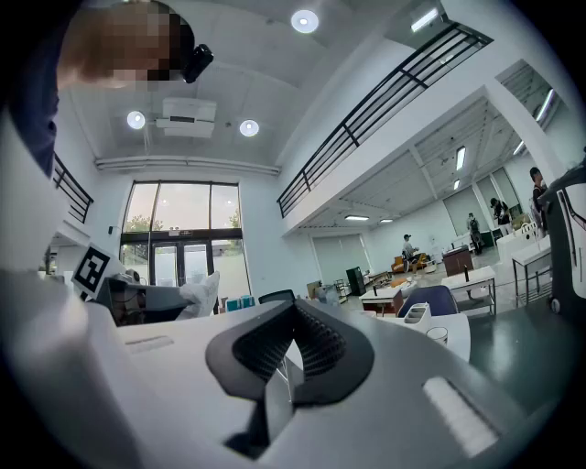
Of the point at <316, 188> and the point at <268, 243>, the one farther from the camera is the point at <268, 243>.
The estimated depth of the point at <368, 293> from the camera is 218 cm.
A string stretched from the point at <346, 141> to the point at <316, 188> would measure 112 cm.
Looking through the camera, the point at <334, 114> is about 250 cm away.
